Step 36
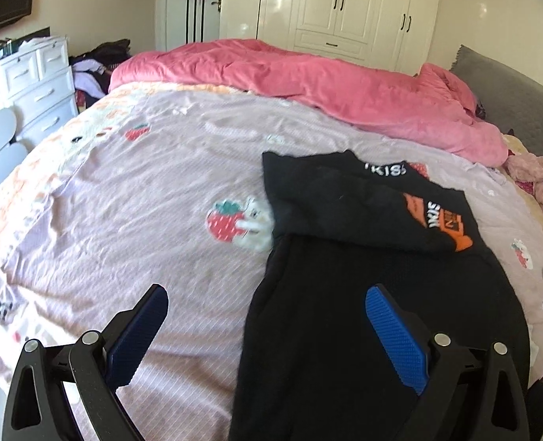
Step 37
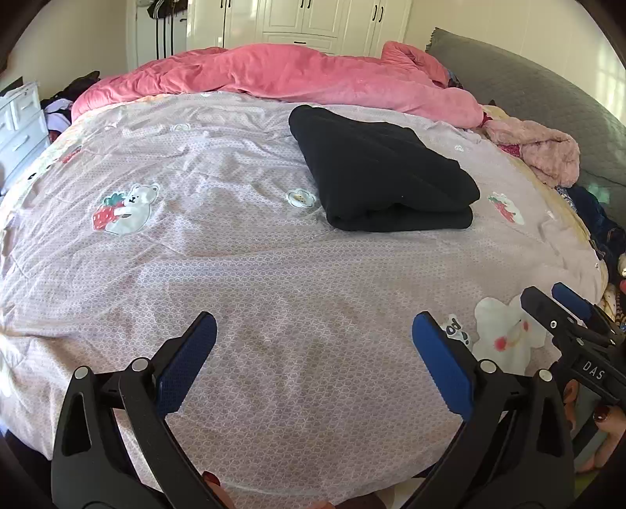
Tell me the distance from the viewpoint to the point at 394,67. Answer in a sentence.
The point at 394,67 sits about 87.0 cm away.

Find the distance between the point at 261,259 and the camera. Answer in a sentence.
It's about 20.1 cm away.

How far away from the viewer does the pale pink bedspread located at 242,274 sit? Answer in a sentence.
The pale pink bedspread located at 242,274 sits about 18.8 cm away.

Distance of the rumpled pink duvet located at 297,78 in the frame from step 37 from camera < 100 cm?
Yes

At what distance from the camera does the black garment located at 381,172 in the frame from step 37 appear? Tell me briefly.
22.7 cm.

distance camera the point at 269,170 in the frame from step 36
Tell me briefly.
Roughly 34.4 cm from the viewpoint.

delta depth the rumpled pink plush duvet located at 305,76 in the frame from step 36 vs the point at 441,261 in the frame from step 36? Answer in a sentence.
The rumpled pink plush duvet located at 305,76 in the frame from step 36 sits 31.0 cm further back.

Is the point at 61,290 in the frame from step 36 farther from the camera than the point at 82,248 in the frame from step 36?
No

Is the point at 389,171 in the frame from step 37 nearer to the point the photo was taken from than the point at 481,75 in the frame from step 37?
Yes

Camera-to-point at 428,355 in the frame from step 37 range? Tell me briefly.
Maybe 8.9 cm.

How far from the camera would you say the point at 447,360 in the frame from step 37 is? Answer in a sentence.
The camera is 7.2 cm from the point at 447,360 in the frame from step 37.

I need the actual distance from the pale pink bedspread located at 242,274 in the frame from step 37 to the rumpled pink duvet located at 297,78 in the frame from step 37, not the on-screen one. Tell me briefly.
Roughly 49.1 cm in a straight line.

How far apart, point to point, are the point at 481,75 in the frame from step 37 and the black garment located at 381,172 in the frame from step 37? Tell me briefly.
173.5 cm

